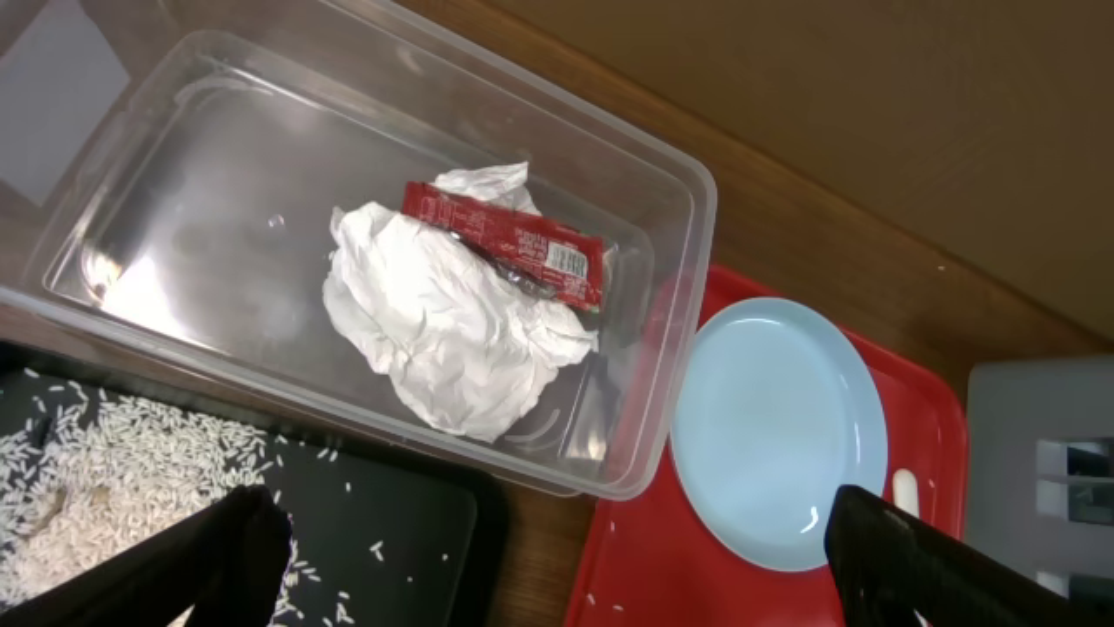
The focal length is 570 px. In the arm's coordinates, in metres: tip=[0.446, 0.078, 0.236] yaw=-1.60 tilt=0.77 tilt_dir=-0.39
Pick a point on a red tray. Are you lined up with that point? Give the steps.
Red tray: at (658, 577)
Where the gripper would land if lowered vertically: (415, 478)
Gap right in the image ≈ 0.153 m
Gap up in the image ≈ -0.060 m
Image right, in the arm's axes = (cos(yaw), sin(yaw)) = (cos(-1.60), sin(-1.60)) = (-0.029, -1.000)
Image up, in the arm's axes = (-sin(yaw), cos(yaw)) = (1.000, -0.029)
Move = gap right × image right + gap up × image up = 0.153 × (-0.029, -1.000) + (-0.060) × (1.000, -0.029) = (-0.064, -0.151) m
New position = tip + move = (0.446, 0.078) + (-0.064, -0.151) = (0.382, -0.073) m
Distance to move = √((-0.064)² + (-0.151)²) = 0.164 m
Lined up (within 0.02 m)? 0.164 ≥ 0.02, so no
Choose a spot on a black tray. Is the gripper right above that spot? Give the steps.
Black tray: at (423, 504)
Where the gripper would land if lowered vertically: (415, 478)
Gap right in the image ≈ 0.005 m
Gap up in the image ≈ -0.014 m
Image right, in the arm's axes = (cos(yaw), sin(yaw)) = (cos(-1.60), sin(-1.60)) = (-0.029, -1.000)
Image up, in the arm's axes = (-sin(yaw), cos(yaw)) = (1.000, -0.029)
Move = gap right × image right + gap up × image up = 0.005 × (-0.029, -1.000) + (-0.014) × (1.000, -0.029) = (-0.014, -0.005) m
New position = tip + move = (0.446, 0.078) + (-0.014, -0.005) = (0.432, 0.073) m
Distance to move = √((-0.014)² + (-0.005)²) = 0.015 m
Lined up (within 0.02 m)? 0.015 < 0.02, so yes
